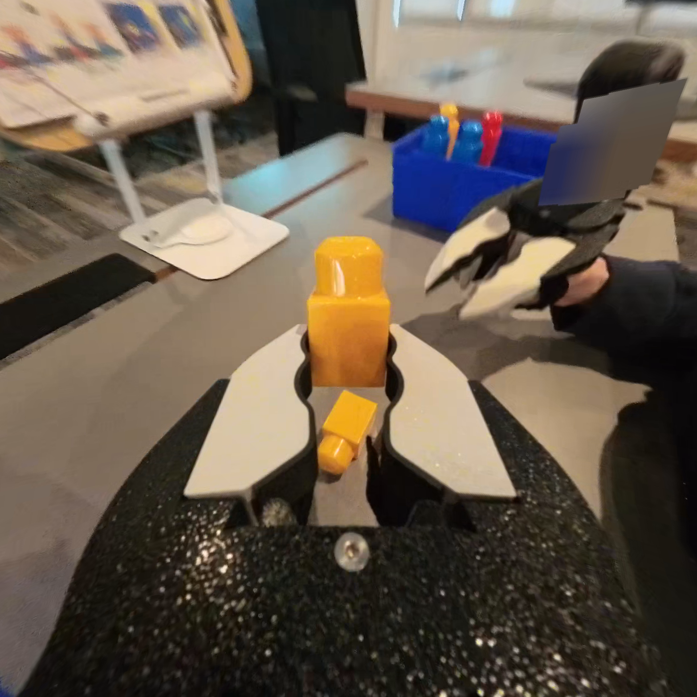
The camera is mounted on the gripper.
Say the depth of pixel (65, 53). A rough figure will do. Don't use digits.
Twenty-six centimetres

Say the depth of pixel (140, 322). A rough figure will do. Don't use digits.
Thirty-four centimetres

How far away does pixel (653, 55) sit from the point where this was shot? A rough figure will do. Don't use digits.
Fifteen centimetres

